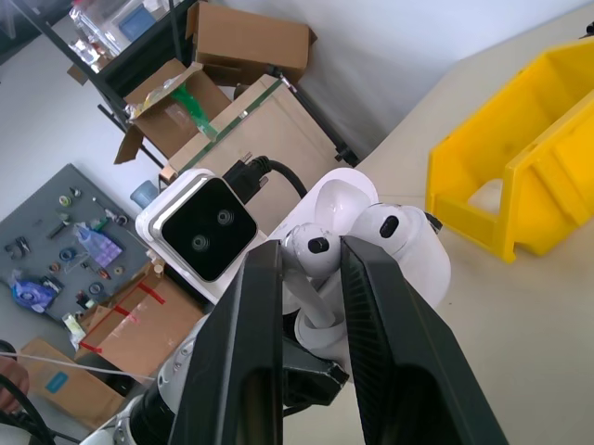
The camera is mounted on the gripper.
Operator: Compute the depth of the point at 560,53 in camera coordinates. Measure in centimetres. Roughly is fine. Say it as you would aloud.
Robot: Thirty-three centimetres.
Operator: Depth check: which is nearer the camera, the point at 443,264 or the point at 163,78?
Robot: The point at 443,264.
Operator: Depth estimate for the point at 257,142, please. Measure in centimetres. Roughly is fine. Say it as you would aloud.
Robot: One hundred centimetres.
Operator: If I'm looking through this camera, how far away is the point at 483,53? Measure in centimetres. Roughly is fine. Say it as you would aloud.
Robot: Seventy-one centimetres.
